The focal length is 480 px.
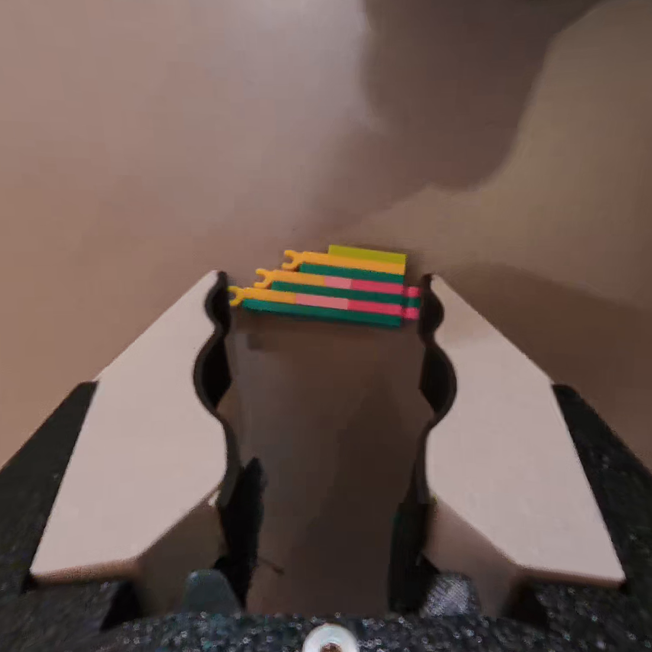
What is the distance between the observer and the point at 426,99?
0.544 ft

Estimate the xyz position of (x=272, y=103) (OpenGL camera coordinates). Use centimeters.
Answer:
(-1.8, 7.8, -16.6)

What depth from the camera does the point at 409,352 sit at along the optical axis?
151mm

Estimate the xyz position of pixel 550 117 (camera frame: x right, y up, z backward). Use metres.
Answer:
(0.078, 0.072, -0.165)

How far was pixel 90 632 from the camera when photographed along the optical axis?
0.183 ft

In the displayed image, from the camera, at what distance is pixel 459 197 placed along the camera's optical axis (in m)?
0.160

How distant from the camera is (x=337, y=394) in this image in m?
0.150

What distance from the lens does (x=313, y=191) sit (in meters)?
0.160

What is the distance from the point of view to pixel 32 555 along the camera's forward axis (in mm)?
63

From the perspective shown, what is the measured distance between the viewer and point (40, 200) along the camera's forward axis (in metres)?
0.160

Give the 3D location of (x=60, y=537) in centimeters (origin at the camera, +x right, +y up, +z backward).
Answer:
(-3.6, -2.9, -6.5)

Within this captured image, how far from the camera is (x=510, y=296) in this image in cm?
15.4
